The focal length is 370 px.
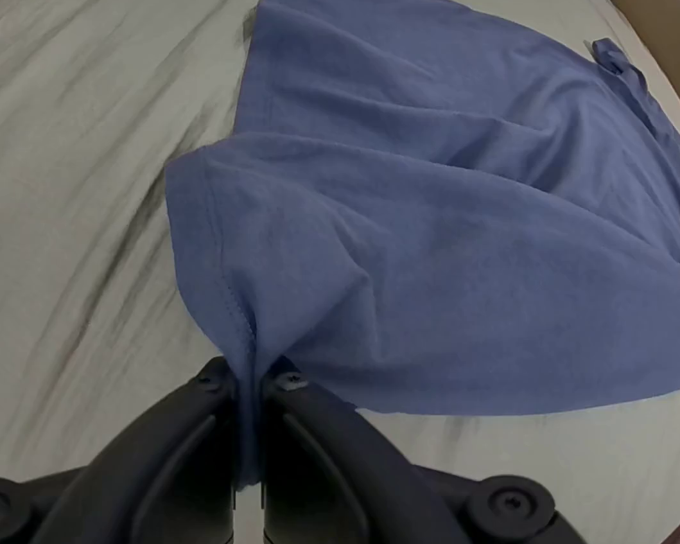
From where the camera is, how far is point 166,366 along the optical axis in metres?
0.131

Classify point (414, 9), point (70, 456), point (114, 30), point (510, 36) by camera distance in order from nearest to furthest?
1. point (70, 456)
2. point (114, 30)
3. point (414, 9)
4. point (510, 36)

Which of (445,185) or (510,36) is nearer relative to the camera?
(445,185)

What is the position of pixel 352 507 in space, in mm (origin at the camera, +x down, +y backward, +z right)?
(42, -59, 5)

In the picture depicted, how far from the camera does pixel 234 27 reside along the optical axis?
0.201 metres

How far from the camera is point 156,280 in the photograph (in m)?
0.140

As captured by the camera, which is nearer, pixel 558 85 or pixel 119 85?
pixel 119 85

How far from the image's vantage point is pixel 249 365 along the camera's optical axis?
10.3cm

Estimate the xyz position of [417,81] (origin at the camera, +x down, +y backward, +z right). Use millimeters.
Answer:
(-125, -226, 59)

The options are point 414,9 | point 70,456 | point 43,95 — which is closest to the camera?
point 70,456

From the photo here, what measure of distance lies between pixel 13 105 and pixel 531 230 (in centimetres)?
30.8

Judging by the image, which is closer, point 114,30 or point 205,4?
point 114,30

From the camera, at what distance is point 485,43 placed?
0.280 meters

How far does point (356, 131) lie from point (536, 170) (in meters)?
0.127

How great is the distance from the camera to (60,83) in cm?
14.9

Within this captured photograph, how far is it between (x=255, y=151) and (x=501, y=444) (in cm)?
18.9

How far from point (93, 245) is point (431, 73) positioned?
24.5cm

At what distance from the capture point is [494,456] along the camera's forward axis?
0.167 metres

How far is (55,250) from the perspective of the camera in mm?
127

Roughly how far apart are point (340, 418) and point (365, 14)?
0.285 m

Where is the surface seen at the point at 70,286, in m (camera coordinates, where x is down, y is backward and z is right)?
(0.010, -0.125, -0.111)

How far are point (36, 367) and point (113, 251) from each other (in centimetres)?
6.2

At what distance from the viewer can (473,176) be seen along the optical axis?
186 mm
